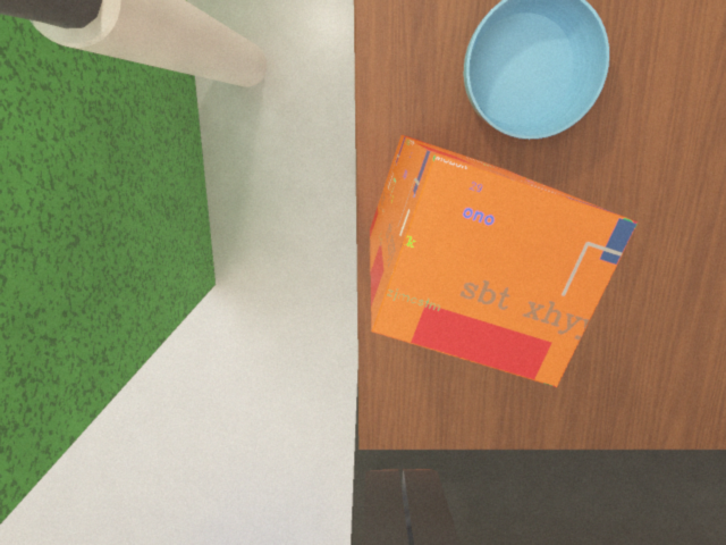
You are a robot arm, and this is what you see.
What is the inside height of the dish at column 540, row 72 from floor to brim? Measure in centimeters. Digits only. 5
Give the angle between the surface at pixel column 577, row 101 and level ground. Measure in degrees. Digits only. 80
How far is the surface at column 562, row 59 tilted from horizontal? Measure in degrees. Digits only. 0
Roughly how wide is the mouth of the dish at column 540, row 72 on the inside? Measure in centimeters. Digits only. 11
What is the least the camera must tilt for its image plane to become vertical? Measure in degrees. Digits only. 73
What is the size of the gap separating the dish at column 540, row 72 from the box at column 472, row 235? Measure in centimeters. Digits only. 3
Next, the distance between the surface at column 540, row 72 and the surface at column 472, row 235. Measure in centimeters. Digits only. 29
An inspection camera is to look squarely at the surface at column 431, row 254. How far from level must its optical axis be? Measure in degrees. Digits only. 90
